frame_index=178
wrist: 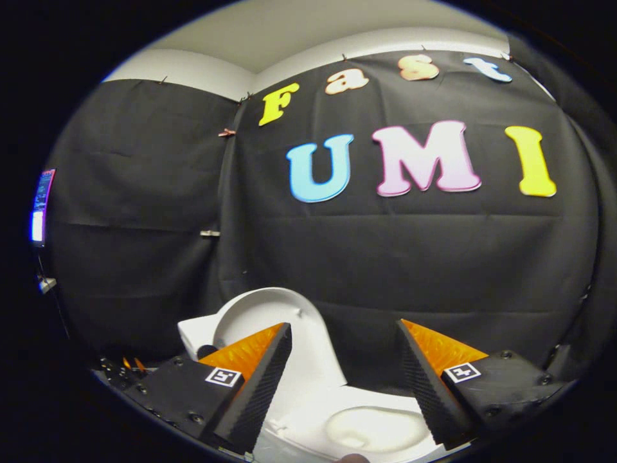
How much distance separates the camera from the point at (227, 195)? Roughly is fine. about 123 cm
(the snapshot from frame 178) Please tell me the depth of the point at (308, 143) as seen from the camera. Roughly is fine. about 97 cm
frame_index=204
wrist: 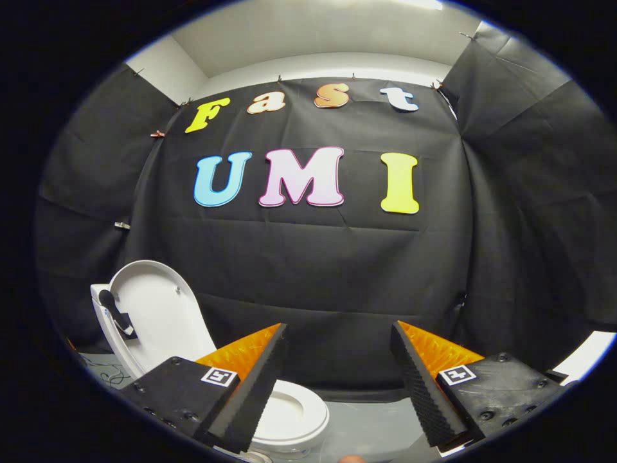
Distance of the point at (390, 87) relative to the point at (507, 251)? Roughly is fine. about 128 cm
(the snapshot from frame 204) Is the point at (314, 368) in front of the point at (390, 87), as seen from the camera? yes
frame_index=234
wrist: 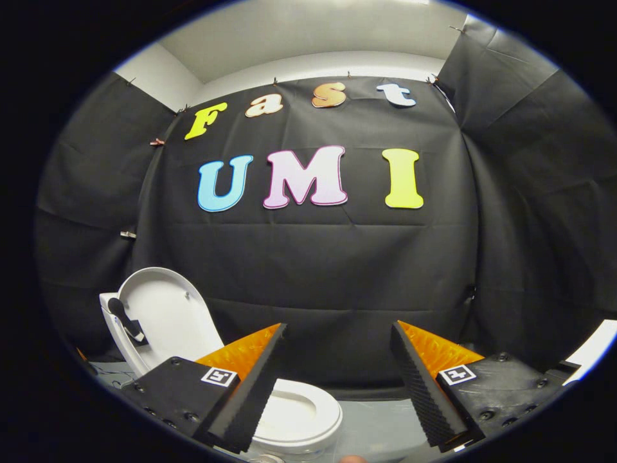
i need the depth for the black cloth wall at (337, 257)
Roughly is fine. about 80 cm
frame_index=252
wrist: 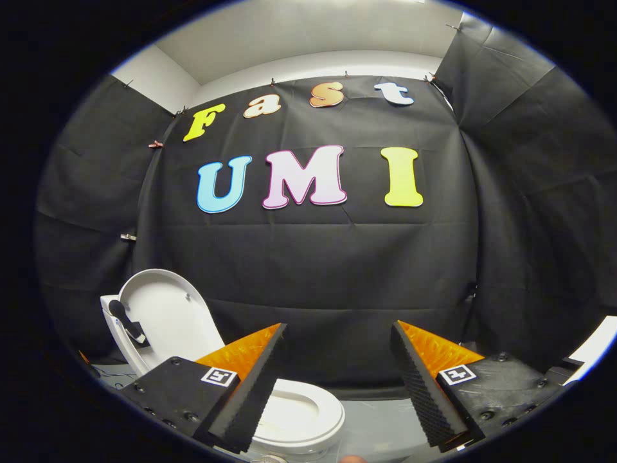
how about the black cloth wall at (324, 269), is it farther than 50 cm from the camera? yes
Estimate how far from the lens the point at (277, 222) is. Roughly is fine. about 89 cm
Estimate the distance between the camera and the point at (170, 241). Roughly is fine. about 101 cm
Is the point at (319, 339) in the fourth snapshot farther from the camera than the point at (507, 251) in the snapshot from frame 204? yes
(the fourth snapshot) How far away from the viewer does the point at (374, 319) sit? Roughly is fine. about 71 cm
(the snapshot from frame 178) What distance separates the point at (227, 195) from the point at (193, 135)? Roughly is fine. about 54 cm
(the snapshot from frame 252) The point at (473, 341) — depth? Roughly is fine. about 55 cm
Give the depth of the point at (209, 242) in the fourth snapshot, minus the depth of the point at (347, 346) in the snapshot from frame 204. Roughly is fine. 24 cm
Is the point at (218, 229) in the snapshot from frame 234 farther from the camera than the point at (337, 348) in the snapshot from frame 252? yes
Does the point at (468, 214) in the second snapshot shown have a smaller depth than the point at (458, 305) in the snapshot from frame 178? no
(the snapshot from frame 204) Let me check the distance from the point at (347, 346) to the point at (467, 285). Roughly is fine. about 57 cm
